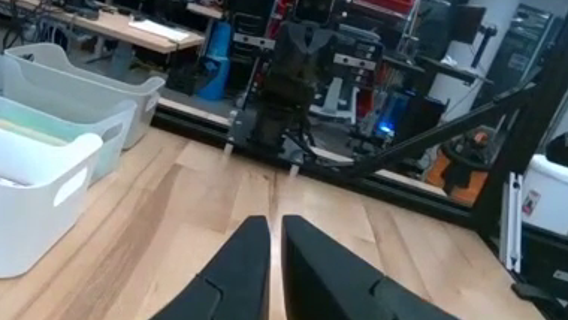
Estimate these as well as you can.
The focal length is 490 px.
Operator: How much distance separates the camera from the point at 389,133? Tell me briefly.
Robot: The point at 389,133 appears at a camera distance of 416.5 centimeters.
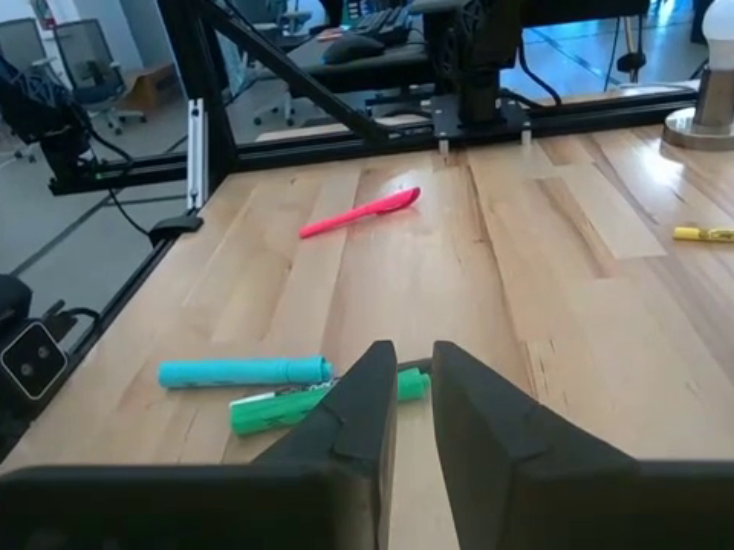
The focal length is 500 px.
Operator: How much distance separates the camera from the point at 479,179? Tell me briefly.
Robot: The point at 479,179 appears at a camera distance of 56.1 centimeters.
